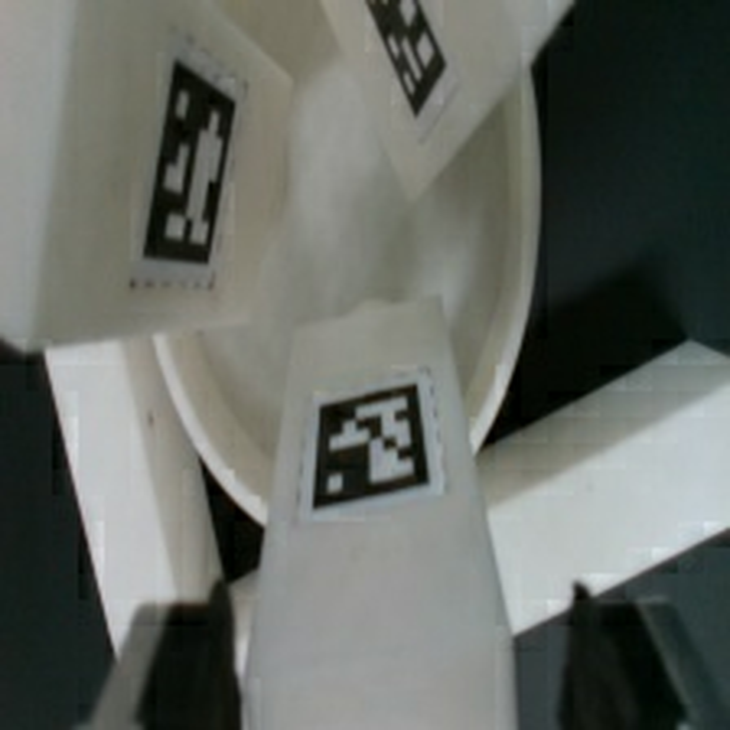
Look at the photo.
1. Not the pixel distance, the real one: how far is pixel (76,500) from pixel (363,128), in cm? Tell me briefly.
The segment joining pixel (76,500) and pixel (363,128) has a length of 11.5 centimetres.
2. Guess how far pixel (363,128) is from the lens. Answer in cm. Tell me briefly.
The depth of pixel (363,128) is 14.7 centimetres.
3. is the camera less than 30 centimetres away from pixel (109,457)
yes
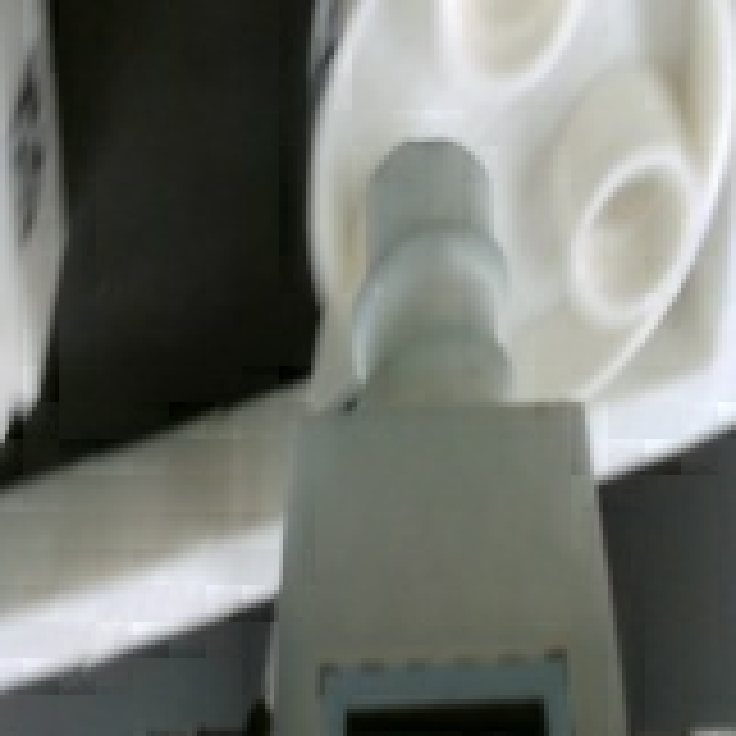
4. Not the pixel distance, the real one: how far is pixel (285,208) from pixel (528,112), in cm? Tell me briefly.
The segment joining pixel (285,208) and pixel (528,112) has a length of 6.7 centimetres.
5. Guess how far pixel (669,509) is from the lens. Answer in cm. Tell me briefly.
The depth of pixel (669,509) is 26.9 centimetres.
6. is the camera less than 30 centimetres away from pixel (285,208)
yes
